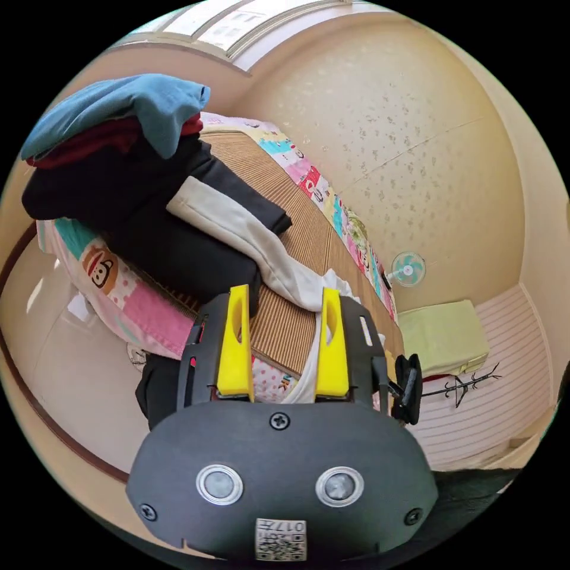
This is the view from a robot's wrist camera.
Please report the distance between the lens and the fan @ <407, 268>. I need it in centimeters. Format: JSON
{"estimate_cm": 189.1}

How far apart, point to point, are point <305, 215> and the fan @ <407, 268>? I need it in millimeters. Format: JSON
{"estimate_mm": 1754}

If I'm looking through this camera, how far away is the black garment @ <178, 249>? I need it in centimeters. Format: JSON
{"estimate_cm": 31.2}

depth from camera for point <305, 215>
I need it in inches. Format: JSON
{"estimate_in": 38.4}

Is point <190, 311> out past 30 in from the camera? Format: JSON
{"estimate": false}

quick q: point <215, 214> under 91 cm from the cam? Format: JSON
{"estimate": true}

